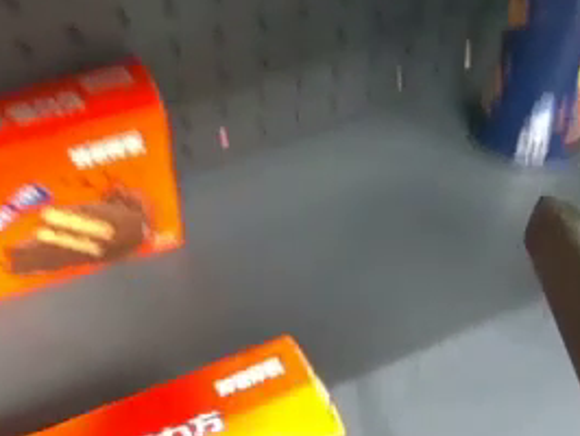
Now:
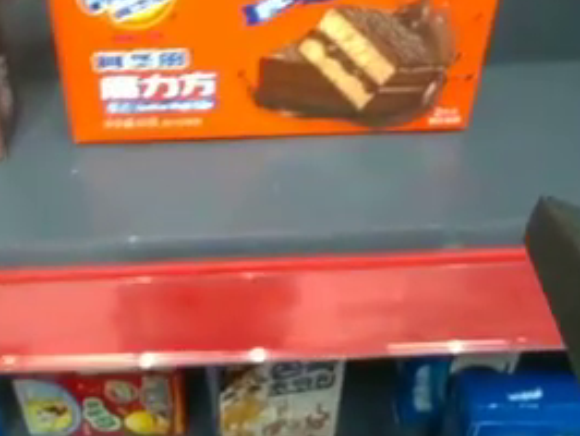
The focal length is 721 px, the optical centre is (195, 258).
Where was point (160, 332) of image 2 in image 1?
out of view
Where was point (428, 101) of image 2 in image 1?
out of view
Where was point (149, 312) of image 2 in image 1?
out of view
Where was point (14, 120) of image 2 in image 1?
out of view
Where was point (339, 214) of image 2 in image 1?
out of view
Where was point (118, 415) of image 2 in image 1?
out of view
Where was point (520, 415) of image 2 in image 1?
out of view
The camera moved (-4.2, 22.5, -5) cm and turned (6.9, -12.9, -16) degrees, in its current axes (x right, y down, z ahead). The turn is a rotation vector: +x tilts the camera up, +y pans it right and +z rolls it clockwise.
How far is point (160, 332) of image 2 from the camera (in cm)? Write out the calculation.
Same point in image 1: out of view, so can't triangulate
Depth ≈ 27.3 cm
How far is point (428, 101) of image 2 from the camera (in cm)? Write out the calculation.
Same point in image 1: out of view, so can't triangulate
Depth ≈ 30.8 cm
